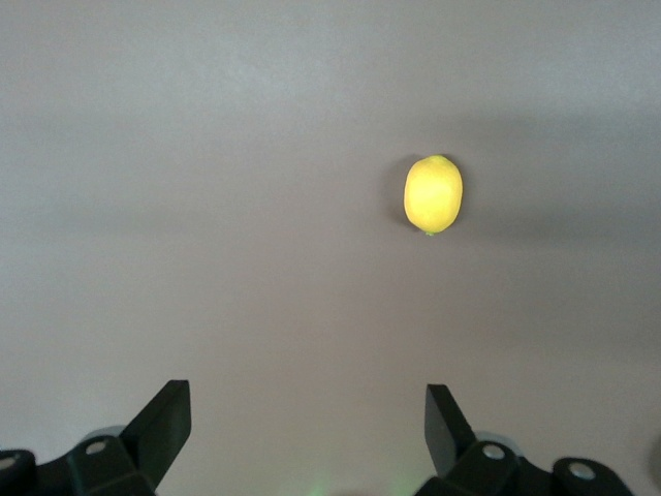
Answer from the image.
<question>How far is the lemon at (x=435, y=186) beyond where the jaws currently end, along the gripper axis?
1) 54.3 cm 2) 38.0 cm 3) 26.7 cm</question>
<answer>3</answer>
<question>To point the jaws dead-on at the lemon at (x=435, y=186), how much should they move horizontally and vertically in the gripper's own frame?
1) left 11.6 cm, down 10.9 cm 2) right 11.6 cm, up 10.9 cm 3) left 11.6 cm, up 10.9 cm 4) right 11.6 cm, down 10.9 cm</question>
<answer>2</answer>
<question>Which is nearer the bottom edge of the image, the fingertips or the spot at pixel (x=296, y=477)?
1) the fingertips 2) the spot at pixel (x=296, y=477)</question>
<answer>2</answer>
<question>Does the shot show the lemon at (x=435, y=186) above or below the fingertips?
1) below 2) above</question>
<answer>2</answer>
